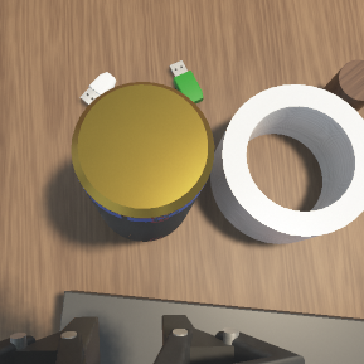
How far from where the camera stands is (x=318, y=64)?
0.341m

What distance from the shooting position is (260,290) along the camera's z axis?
11.09 inches

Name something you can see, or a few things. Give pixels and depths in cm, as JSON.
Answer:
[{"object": "can", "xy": [143, 157], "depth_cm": 18.6}, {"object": "USB stick", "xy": [98, 87], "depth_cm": 30.6}, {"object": "cylinder", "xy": [356, 83], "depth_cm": 29.4}]

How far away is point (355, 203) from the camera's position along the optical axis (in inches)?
10.13

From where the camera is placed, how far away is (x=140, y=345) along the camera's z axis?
0.227 metres

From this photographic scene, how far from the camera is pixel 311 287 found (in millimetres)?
286

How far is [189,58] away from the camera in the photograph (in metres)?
0.331
